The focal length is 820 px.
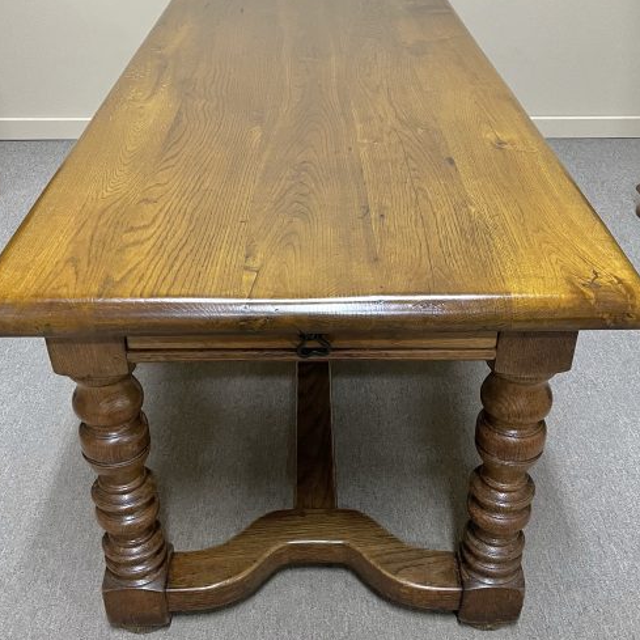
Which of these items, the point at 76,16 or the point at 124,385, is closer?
the point at 124,385

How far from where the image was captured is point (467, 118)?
1262 millimetres

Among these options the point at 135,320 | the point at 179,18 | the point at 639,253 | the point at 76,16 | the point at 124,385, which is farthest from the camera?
the point at 76,16

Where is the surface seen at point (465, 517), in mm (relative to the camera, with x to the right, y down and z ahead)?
(244, 331, 1371)

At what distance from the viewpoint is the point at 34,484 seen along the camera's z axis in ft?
4.79

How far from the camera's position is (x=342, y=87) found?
4.53 feet

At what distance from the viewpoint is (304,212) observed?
1000 mm

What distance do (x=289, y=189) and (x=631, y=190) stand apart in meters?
1.79

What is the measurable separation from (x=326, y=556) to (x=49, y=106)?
7.08 feet

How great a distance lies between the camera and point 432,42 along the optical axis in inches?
62.9

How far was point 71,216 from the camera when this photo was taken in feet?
3.29

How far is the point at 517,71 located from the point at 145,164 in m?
2.02

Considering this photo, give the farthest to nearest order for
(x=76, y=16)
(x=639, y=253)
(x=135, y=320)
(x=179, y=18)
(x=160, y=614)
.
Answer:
(x=76, y=16)
(x=639, y=253)
(x=179, y=18)
(x=160, y=614)
(x=135, y=320)

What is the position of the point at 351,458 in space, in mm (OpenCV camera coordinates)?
(58, 256, 1509)

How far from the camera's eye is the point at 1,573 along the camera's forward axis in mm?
1292

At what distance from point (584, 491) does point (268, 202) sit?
81cm

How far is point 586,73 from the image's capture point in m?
2.80

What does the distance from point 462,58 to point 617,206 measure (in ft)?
3.66

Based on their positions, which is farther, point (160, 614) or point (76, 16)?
point (76, 16)

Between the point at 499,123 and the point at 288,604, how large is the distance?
31.4 inches

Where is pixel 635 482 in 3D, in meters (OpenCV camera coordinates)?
(0.57, 0.29, 1.46)

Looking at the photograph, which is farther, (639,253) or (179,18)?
(639,253)

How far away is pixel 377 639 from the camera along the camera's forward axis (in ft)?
3.90
